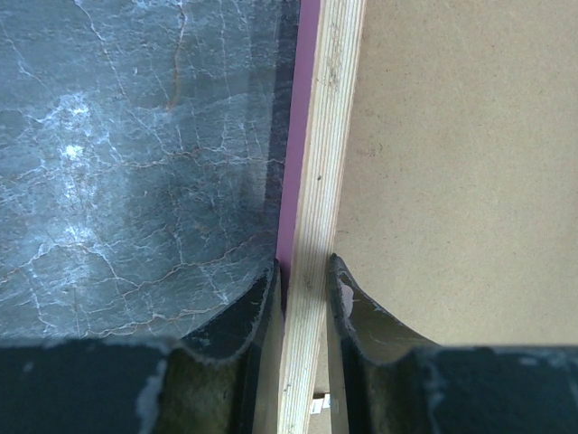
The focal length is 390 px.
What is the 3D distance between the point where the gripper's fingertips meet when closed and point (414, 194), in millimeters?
59

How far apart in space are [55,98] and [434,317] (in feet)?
0.589

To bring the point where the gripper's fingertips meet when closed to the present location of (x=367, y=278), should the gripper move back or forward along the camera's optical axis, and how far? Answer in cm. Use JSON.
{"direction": "forward", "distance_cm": 2.2}

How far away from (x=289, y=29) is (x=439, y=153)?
0.081m

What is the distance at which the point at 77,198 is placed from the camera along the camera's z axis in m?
0.130

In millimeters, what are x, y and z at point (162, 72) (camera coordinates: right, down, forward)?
(-40, -46, 127)

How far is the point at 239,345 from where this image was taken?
2.92 inches

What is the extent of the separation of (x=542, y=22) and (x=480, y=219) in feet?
0.296

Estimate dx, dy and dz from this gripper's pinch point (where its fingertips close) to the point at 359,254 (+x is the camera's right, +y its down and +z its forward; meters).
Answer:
(0.024, -0.003, 0.017)

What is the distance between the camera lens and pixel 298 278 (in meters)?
0.117

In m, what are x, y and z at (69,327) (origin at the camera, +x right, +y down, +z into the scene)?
(-0.076, 0.039, 0.140)

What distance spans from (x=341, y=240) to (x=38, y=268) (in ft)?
0.357

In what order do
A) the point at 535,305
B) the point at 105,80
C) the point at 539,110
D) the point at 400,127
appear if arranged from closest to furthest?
the point at 105,80 → the point at 400,127 → the point at 539,110 → the point at 535,305

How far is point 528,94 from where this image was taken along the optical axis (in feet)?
0.567

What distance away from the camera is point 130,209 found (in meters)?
0.135

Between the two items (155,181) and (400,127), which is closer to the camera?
(155,181)

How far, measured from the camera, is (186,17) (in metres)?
0.125

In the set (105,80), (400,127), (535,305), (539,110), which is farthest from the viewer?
(535,305)

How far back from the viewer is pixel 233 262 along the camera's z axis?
151 mm

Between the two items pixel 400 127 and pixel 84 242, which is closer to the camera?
pixel 84 242

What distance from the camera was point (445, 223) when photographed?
178mm

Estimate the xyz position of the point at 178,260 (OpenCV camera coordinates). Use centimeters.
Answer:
(-4.0, 1.6, 14.5)

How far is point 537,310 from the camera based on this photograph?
21.1 centimetres

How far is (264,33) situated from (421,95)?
0.067 meters

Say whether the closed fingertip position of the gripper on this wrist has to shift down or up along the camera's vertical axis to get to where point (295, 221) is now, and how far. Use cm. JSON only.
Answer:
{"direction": "up", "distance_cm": 1.8}

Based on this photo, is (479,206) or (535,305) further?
(535,305)

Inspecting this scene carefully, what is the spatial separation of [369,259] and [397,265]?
16mm
